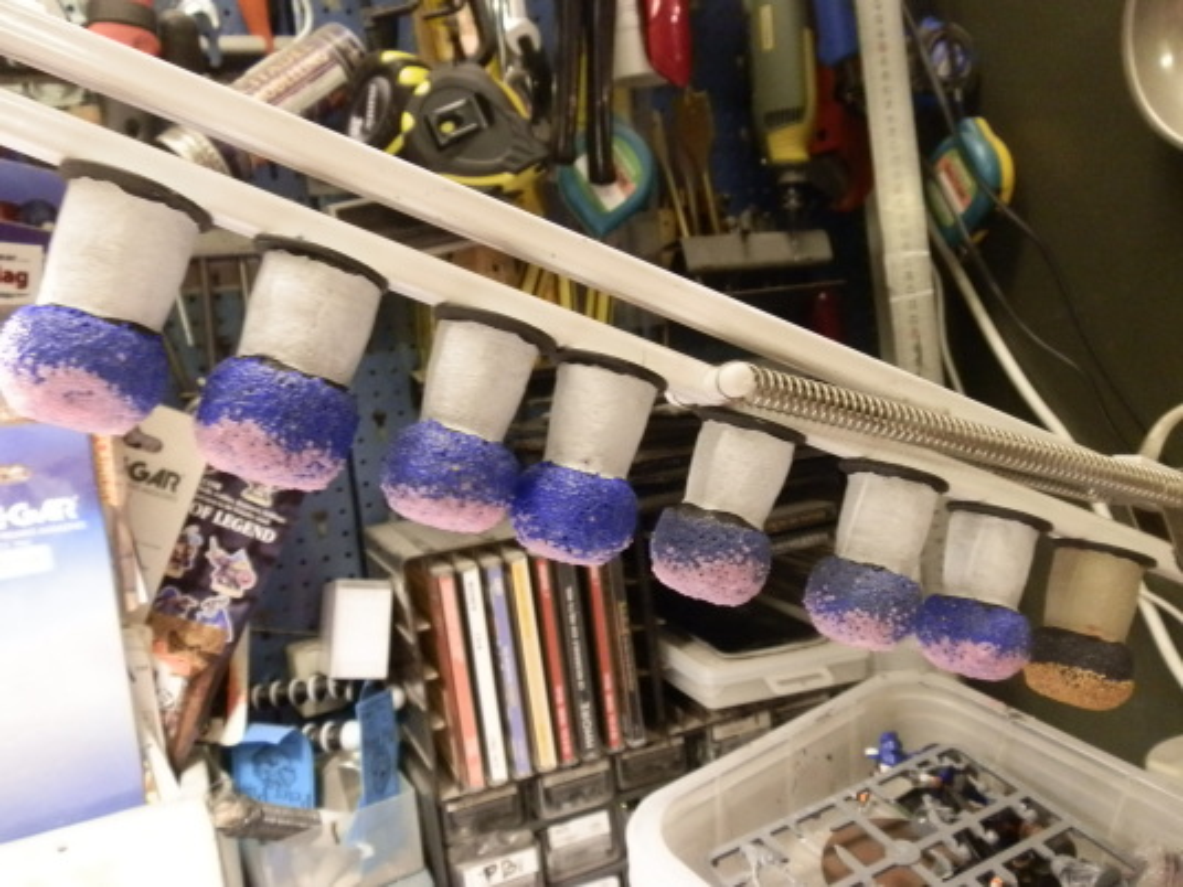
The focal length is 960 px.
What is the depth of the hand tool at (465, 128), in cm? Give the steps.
Edges: (400, 150), (547, 150)
True size parallel to the image plane ≈ 9.3 cm
Size in pixels = 547 − 400 = 147 px
Depth = focal length × true size ÷ size in pixels = 960 × 9.3 ÷ 147 = 60.7 cm
